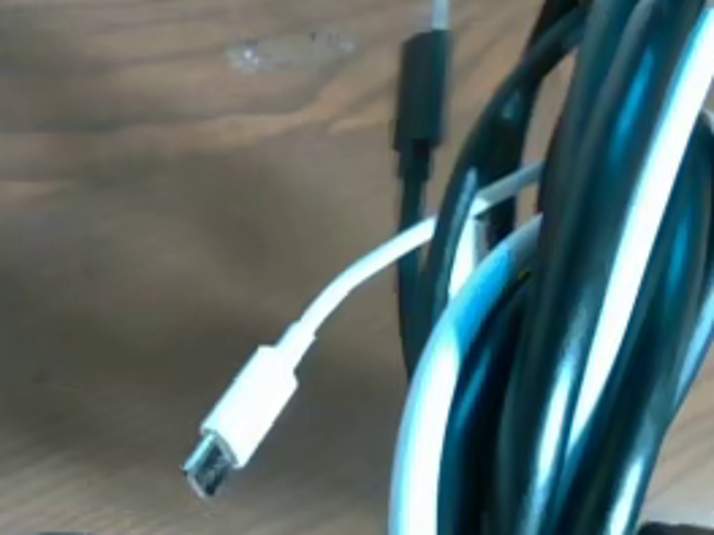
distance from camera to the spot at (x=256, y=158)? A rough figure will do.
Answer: 43 centimeters
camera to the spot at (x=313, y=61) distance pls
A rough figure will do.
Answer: 48 centimeters
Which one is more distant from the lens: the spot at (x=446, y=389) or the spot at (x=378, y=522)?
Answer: the spot at (x=378, y=522)
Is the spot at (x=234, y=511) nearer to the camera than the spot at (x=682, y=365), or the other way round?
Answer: the spot at (x=682, y=365)
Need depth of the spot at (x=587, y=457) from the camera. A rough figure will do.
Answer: 7 centimeters
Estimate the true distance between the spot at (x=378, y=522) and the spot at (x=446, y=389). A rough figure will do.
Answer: 34 centimeters
